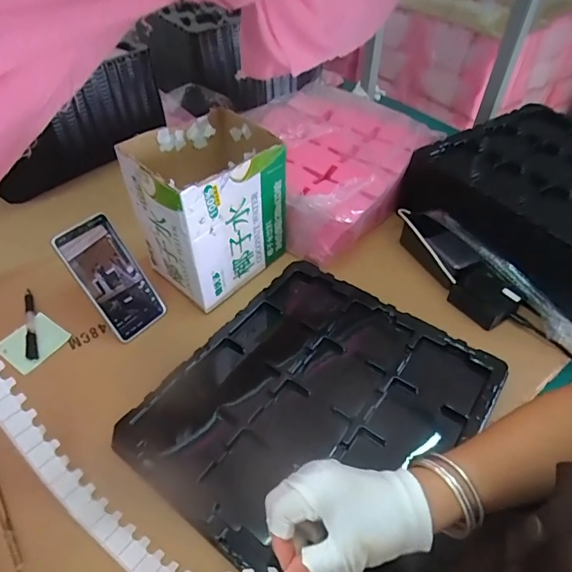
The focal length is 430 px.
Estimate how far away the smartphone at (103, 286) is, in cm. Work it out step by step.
Opposite edges: (75, 225), (147, 327)
True size across the line of sight ≈ 17.0 cm
Apparent size = √((147 - 75)² + (327 - 225)²) = 125 px
Depth = focal length · true size / apparent size = 430 · 17.0 / 125 = 58.5 cm
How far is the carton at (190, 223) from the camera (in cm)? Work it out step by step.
Opposite edges: (148, 131), (210, 311)
True size across the line of sight ≈ 28.2 cm
Apparent size = √((210 - 148)² + (311 - 131)²) = 190 px
Depth = focal length · true size / apparent size = 430 · 28.2 / 190 = 63.8 cm
